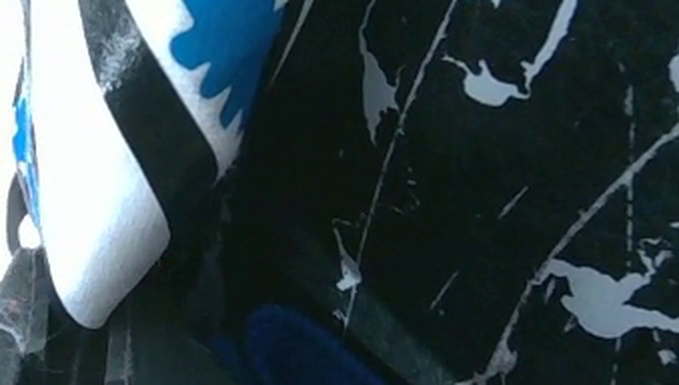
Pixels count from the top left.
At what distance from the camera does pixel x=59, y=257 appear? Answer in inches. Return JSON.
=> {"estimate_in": 4.1}
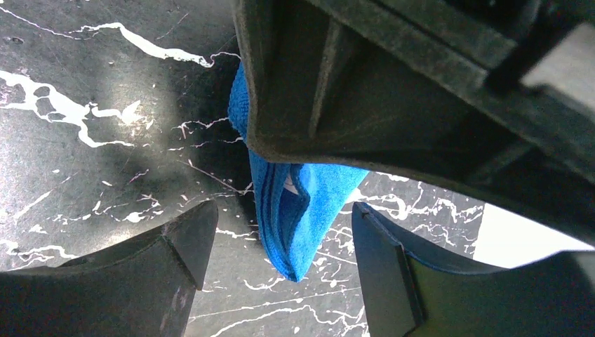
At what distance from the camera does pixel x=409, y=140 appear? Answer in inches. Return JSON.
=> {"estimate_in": 3.0}
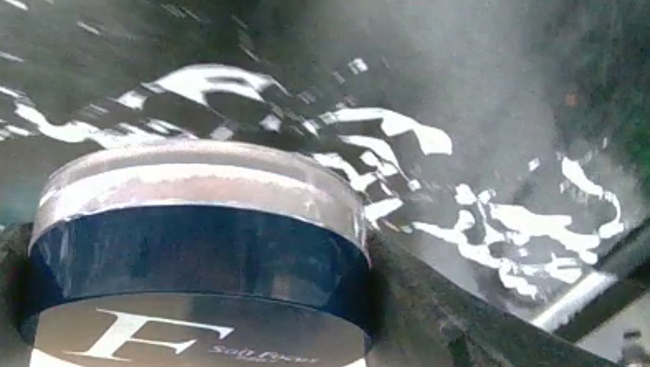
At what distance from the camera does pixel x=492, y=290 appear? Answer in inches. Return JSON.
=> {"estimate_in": 10.3}
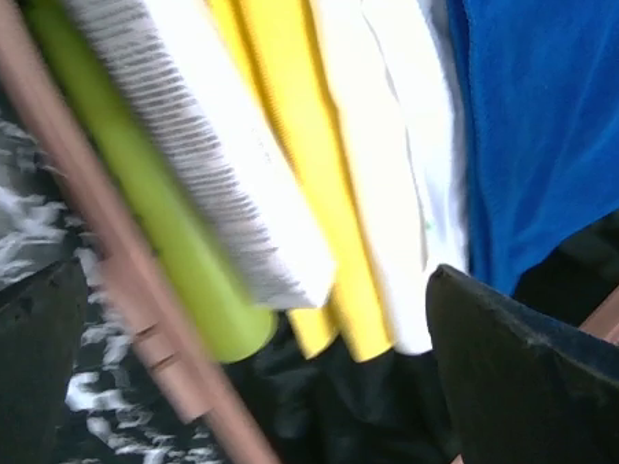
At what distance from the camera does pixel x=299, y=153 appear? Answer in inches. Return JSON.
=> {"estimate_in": 8.8}
